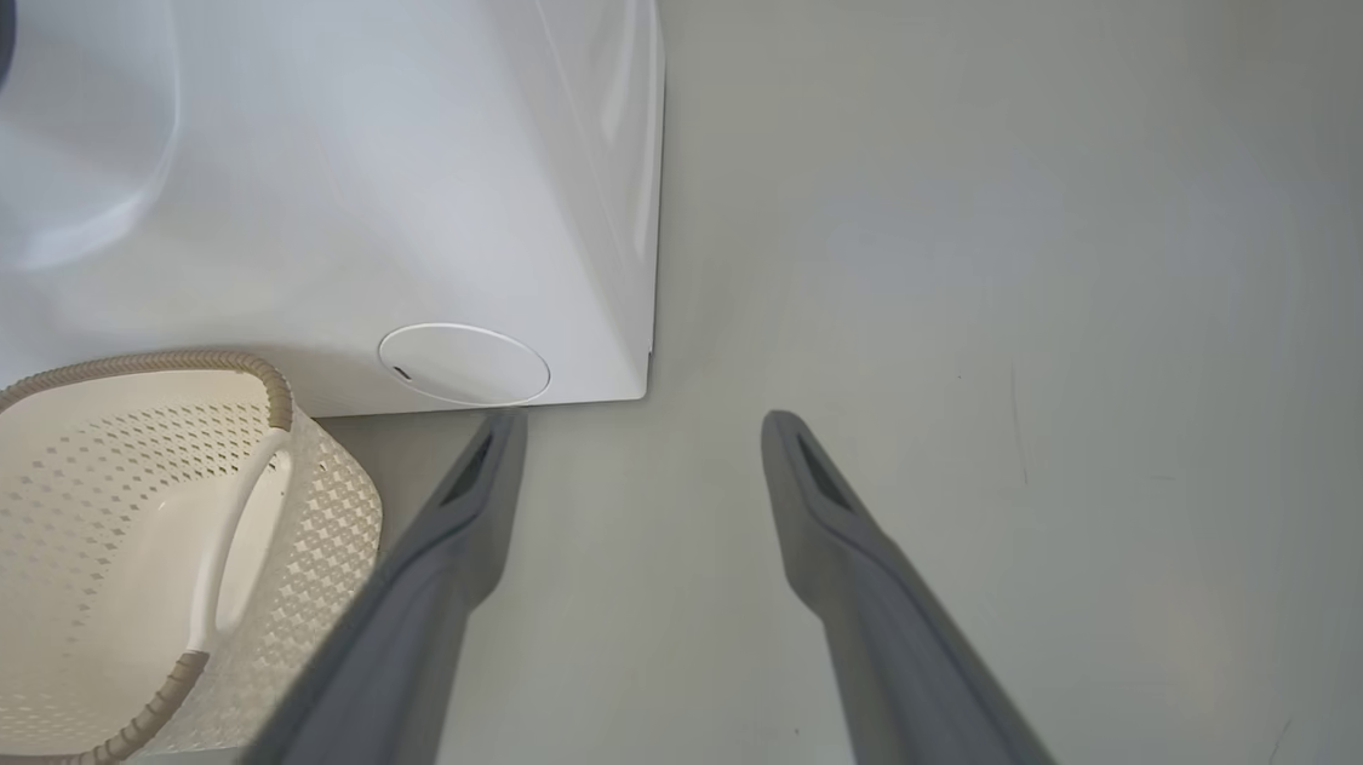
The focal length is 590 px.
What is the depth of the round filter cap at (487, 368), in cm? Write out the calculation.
Real span ≈ 10.6 cm
Endpoints: (378, 347), (548, 381)
Span in pixels = sqrt((548 - 378)^2 + (381 - 347)^2) = 173 px
Depth = focal length * real span / span in pixels = 590 * 10.6 / 173 = 36.2 cm
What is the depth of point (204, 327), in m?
0.351
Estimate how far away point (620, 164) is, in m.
0.353
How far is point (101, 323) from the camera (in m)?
0.355
